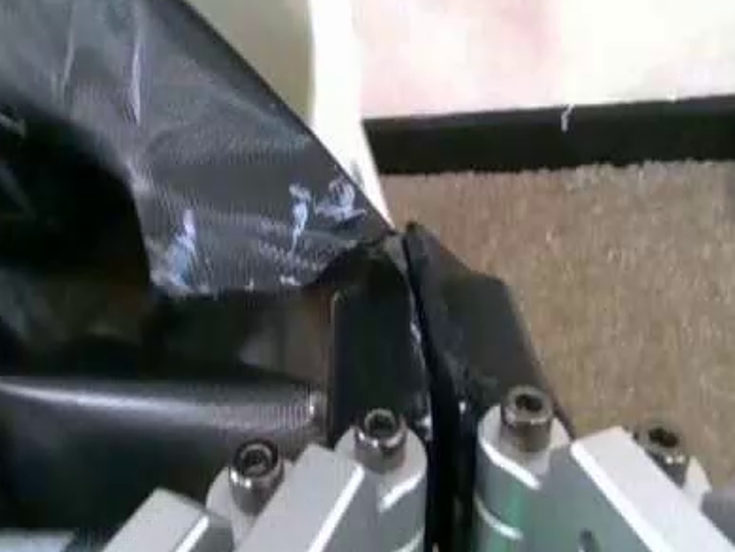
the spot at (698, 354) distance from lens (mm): 454
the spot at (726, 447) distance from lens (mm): 424
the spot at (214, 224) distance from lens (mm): 122
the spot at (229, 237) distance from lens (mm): 122
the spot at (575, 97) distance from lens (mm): 495
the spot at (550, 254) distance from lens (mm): 512
